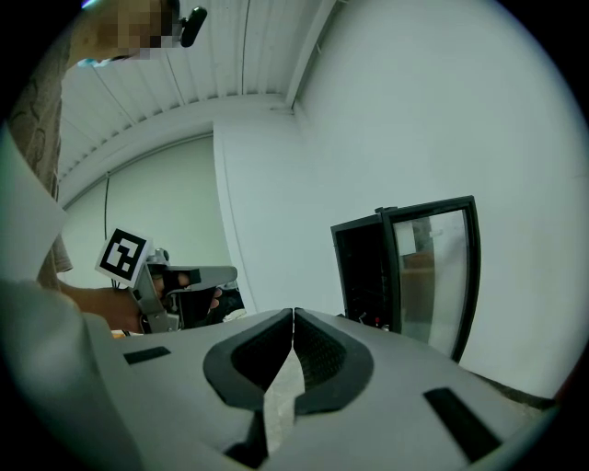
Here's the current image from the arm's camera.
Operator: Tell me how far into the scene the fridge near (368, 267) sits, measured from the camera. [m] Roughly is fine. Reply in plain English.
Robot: Roughly 0.78 m from the viewpoint.
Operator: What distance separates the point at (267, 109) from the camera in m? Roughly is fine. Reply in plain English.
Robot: It's roughly 1.31 m from the lens.
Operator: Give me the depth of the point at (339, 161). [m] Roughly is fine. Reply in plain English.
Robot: Estimated at 1.05 m.
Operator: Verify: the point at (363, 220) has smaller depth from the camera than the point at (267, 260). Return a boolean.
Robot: True
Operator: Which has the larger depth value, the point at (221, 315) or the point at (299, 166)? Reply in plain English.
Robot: That would be the point at (299, 166).
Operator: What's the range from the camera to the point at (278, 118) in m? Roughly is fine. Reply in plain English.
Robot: The camera is 1.34 m from the point at (278, 118).
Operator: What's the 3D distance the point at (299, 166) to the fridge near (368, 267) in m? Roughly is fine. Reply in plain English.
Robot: That's roughly 1.15 m.
